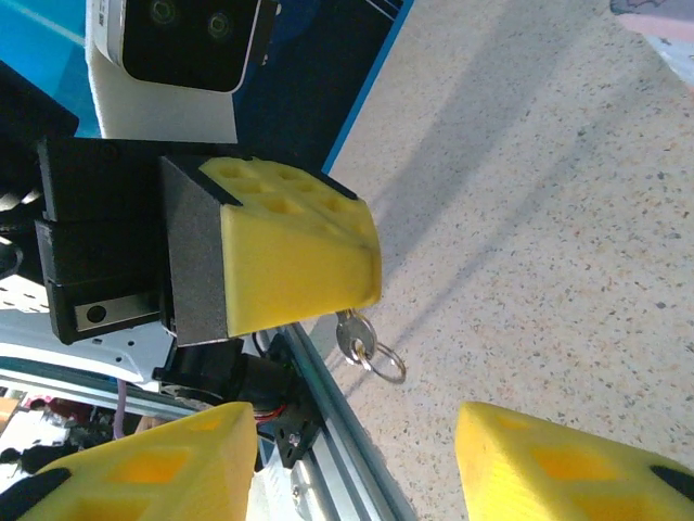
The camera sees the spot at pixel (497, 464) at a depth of 6.9 cm.
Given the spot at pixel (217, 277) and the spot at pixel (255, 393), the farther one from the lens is the spot at pixel (255, 393).
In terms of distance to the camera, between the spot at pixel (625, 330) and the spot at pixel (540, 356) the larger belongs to the spot at pixel (540, 356).
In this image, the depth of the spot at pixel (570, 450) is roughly 7.1 cm.
